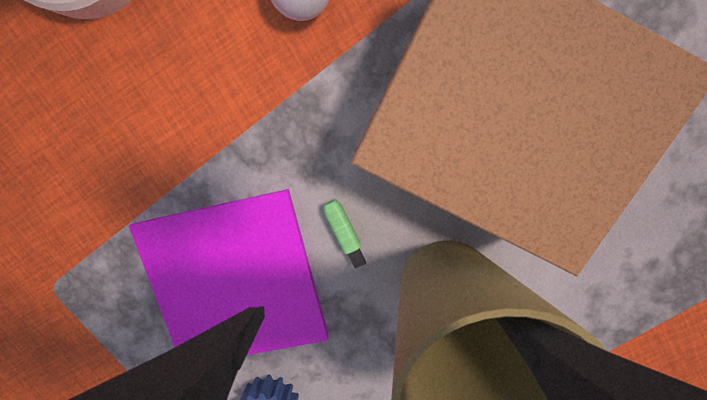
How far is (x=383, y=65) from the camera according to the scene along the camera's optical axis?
0.710ft

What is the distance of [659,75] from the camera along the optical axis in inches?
5.82

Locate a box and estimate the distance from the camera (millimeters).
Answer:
(531, 118), 154 millimeters

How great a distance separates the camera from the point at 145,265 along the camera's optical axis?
0.245 meters

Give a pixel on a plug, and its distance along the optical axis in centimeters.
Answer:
(344,232), 22.8 centimeters

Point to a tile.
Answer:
(233,270)

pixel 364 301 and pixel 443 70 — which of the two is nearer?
pixel 443 70

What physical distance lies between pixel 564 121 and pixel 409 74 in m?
0.069

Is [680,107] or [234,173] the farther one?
[234,173]

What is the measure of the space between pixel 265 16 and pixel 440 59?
0.120 metres

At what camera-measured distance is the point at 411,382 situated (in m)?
0.180

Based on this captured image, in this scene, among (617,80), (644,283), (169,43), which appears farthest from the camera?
(644,283)

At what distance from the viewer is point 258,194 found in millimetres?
238

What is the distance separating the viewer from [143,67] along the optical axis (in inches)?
8.77

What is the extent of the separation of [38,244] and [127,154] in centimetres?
9.7

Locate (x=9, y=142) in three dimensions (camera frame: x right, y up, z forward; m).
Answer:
(-0.226, 0.038, 0.237)

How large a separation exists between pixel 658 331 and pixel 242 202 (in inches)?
11.63

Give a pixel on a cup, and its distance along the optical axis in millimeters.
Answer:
[472,351], 221 millimeters

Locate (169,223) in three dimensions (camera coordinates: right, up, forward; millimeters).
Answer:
(-121, -16, 238)

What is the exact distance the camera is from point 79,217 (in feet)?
0.811

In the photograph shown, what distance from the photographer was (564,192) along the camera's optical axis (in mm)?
160
